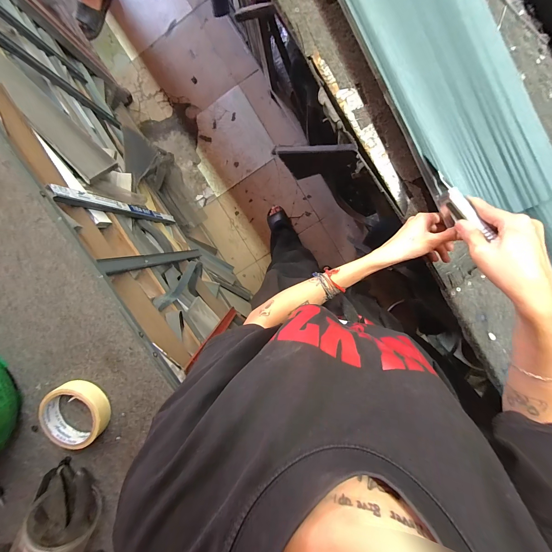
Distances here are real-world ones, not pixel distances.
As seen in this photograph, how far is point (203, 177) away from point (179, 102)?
38.0cm

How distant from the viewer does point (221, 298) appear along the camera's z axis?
91.2 centimetres

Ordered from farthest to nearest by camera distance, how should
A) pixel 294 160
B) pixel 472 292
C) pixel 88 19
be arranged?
pixel 88 19, pixel 294 160, pixel 472 292

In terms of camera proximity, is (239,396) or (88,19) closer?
(239,396)

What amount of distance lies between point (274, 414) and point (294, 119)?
4.220ft

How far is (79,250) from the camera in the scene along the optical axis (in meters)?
0.360

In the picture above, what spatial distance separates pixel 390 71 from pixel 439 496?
0.478 m

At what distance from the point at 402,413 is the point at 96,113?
1.120 meters

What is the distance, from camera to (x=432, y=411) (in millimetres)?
221

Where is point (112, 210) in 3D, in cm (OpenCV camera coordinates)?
(-38.1, -15.4, 58.3)

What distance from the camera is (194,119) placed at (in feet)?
4.166

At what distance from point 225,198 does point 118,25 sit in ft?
3.128

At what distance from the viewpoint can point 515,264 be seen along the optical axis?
0.863 feet

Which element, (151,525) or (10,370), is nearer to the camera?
(151,525)

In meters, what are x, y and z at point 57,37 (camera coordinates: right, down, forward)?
(-0.760, -0.832, 0.874)

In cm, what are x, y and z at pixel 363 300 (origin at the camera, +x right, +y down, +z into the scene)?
(17.9, 4.9, 51.3)

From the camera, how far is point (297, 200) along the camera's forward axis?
4.249 feet

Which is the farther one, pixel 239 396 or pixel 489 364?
pixel 489 364

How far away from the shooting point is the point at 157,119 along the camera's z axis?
128.7 centimetres

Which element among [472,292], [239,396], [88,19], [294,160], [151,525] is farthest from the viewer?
[88,19]

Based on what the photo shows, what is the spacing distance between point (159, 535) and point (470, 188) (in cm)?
50.5

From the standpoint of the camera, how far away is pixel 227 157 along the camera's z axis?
129.6 cm

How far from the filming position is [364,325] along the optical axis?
37.2cm
